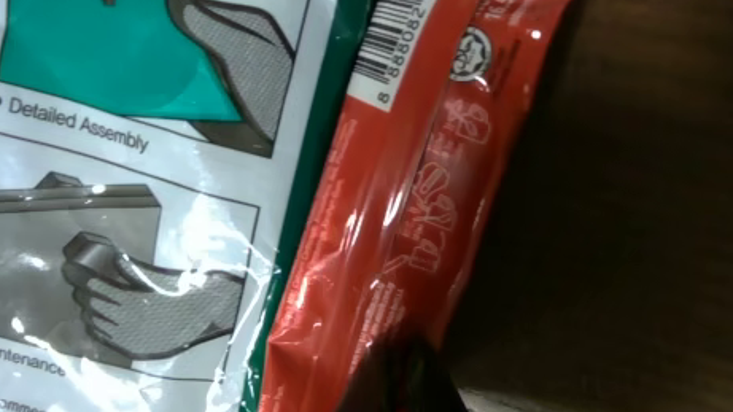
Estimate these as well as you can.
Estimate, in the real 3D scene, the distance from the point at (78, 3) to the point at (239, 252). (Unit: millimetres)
50

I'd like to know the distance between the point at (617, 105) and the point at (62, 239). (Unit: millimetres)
101

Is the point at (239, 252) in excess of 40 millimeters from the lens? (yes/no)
yes

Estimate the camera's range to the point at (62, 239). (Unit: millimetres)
99

